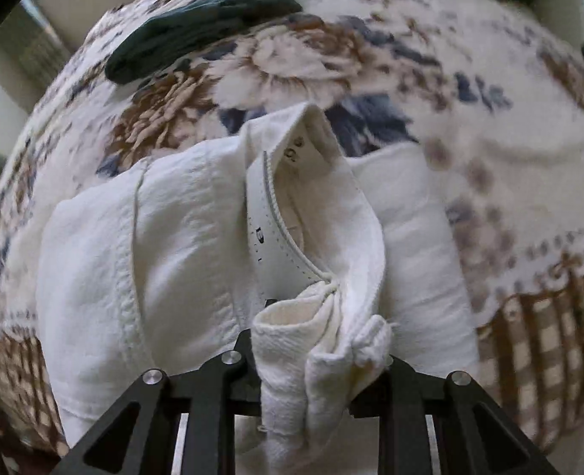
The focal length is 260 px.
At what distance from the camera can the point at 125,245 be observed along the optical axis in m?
0.112

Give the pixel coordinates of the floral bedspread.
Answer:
(495, 92)

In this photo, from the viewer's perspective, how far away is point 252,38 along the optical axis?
284 mm

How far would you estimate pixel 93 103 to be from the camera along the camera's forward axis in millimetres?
335

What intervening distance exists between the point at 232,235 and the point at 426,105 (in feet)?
0.675

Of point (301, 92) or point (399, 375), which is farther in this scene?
point (301, 92)

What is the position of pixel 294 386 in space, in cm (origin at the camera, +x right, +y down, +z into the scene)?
(0.0, 4.0, 6.3)

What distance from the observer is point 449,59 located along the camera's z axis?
0.217 meters

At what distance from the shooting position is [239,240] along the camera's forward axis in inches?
4.90

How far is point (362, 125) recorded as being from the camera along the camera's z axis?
199 millimetres

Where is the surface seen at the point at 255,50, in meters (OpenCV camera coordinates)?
(-0.047, -0.231, 0.268)

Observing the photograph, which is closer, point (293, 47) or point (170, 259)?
point (170, 259)

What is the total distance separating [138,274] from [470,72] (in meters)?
0.356

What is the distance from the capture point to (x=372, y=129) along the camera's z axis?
19.6 centimetres

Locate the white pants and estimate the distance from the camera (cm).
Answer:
[167,241], 11.6 cm

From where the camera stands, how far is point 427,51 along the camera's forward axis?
0.224 metres

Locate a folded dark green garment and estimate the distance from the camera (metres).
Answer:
[201, 24], 0.285 metres

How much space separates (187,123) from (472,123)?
27.6cm

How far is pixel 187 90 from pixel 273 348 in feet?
1.003

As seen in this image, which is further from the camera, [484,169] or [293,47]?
[293,47]
